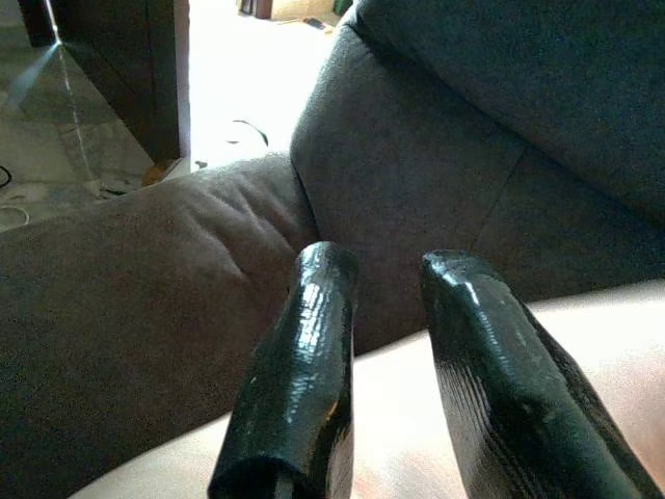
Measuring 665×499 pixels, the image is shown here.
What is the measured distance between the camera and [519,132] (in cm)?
37.0

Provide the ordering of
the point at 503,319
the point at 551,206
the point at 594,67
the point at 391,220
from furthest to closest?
the point at 391,220 > the point at 551,206 > the point at 594,67 > the point at 503,319

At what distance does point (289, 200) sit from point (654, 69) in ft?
1.183

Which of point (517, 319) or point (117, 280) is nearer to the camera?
point (517, 319)

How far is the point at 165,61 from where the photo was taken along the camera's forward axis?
96.4 cm

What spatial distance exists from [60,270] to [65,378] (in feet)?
0.317

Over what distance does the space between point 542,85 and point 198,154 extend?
34.79 inches

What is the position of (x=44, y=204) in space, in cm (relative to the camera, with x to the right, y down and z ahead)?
(-77.1, -10.9, 111.3)

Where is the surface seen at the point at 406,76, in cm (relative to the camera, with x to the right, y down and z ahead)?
(7.5, -16.9, 41.9)

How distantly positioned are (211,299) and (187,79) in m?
0.744

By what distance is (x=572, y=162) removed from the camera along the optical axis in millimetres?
351

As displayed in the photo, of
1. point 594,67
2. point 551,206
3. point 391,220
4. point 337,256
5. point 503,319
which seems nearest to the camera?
point 503,319

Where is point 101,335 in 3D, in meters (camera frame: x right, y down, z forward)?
(-0.193, 0.076, 0.348)

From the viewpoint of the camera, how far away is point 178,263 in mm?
411

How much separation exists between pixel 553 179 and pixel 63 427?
0.446 meters

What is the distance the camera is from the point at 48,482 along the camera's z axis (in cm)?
30.3

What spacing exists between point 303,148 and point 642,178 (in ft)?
1.101

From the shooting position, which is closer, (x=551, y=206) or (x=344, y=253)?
(x=344, y=253)

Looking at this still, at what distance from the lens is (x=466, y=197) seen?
0.397 meters

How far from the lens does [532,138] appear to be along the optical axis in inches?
14.32

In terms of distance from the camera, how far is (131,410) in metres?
0.345

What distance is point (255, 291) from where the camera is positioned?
1.449 feet

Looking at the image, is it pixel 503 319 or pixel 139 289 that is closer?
pixel 503 319
